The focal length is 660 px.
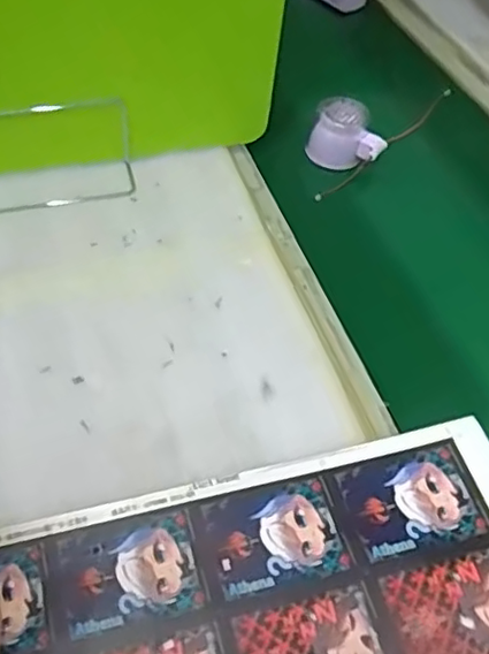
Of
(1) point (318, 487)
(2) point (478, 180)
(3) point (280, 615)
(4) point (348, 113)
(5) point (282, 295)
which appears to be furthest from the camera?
(2) point (478, 180)

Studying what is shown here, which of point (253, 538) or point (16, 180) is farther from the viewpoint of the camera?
point (16, 180)

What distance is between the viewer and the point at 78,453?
45.6 centimetres

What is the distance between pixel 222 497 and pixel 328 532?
69 millimetres

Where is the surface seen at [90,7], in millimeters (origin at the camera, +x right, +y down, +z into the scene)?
(-130, -271, 529)

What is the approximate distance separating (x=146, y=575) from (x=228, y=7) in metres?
0.50

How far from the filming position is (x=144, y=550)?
41.7 cm

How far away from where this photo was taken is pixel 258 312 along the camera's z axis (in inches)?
21.58

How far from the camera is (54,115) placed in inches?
22.71

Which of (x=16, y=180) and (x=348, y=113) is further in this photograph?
(x=348, y=113)

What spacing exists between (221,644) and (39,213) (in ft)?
1.28

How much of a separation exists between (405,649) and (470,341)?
2.554 ft

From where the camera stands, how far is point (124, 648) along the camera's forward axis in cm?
38.6

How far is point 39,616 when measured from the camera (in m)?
0.39

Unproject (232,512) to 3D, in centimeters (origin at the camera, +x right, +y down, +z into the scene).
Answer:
(-0.9, 11.7, 43.6)

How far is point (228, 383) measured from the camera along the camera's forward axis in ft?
1.63

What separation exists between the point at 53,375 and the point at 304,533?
0.681 ft

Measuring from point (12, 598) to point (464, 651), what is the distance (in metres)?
0.26

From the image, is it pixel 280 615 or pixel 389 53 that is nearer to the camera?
pixel 280 615

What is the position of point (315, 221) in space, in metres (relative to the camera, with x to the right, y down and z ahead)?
(0.110, -0.169, 1.058)

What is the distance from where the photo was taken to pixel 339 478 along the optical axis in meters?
0.46

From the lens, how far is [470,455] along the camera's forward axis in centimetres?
47.4

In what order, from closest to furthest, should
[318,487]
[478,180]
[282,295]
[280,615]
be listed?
1. [280,615]
2. [318,487]
3. [282,295]
4. [478,180]
